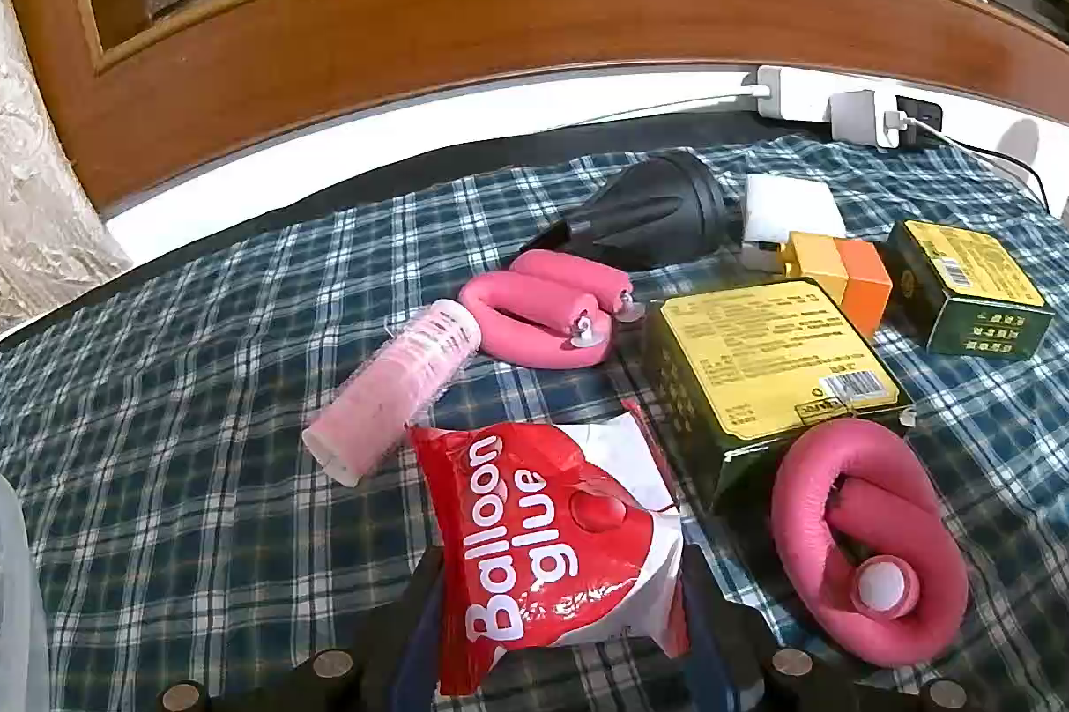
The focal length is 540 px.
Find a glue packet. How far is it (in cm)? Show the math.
Position in the image: (562, 527)
Opposite edges: (444, 561), (682, 533)
Size in pixels = √((682 − 444)² + (561 − 533)²) = 240 px
Actual size ≈ 5.0 cm
Depth = focal length × actual size ÷ size in pixels = 540 × 5.0 ÷ 240 = 11.2 cm
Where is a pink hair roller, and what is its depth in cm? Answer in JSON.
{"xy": [895, 611], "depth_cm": 10.3}
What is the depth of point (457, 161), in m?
0.335
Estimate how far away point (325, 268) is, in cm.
26.6
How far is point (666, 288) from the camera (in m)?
0.231
